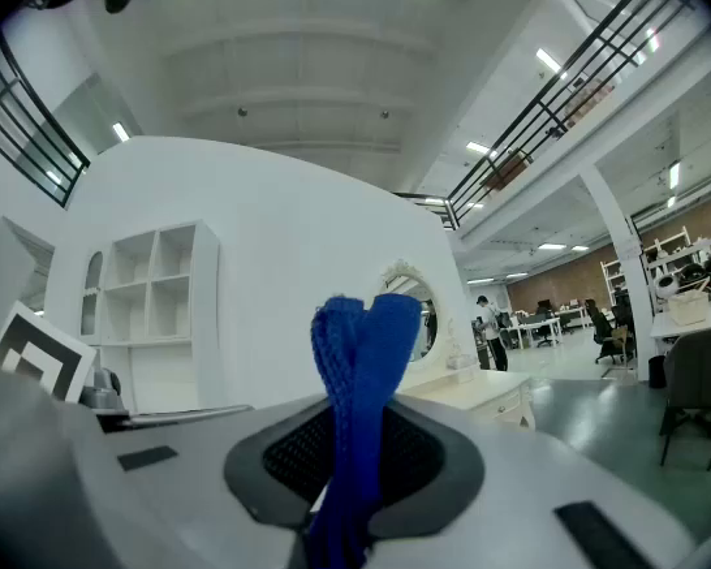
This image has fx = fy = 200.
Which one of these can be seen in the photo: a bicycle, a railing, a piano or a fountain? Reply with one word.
Railing
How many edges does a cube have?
12 edges
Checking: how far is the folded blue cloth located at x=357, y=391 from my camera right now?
8.0cm
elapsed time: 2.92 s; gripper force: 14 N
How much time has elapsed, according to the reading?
2.92 s
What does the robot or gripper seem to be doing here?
It seems to be holding up a piece of blue fabric, perhaps to move or fold it.
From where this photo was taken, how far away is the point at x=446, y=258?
142.2cm
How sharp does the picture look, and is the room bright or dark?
The room is bright, but the picture is a bit soft, with blur near the lower left edge.
